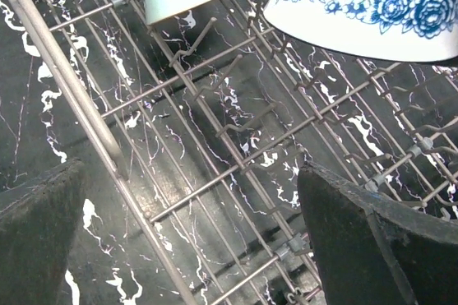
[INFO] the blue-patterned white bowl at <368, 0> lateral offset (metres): 0.09 to the right
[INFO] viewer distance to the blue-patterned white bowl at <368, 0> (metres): 0.17
